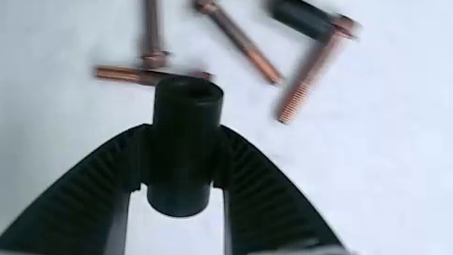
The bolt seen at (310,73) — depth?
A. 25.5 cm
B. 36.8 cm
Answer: A.
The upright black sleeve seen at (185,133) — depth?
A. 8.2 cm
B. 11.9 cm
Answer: B.
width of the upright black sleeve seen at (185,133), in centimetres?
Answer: 2.2 cm
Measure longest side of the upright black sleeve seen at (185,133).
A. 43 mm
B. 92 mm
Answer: A.
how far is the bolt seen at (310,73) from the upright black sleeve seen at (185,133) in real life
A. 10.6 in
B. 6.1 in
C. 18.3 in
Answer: B.
